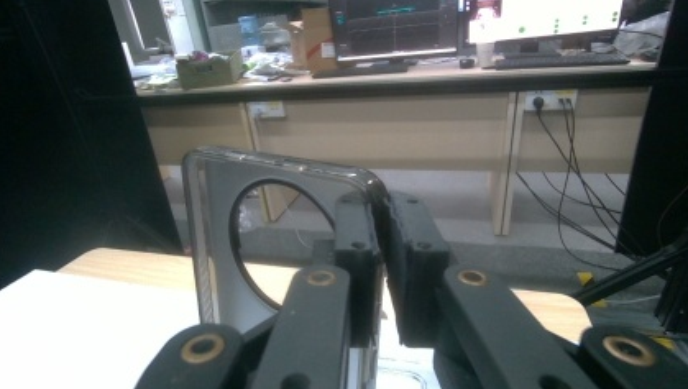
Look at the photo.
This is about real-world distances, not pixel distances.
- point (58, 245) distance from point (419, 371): 1.55 m
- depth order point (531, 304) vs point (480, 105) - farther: point (480, 105)
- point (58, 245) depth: 1.35 m
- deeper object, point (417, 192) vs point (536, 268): point (417, 192)
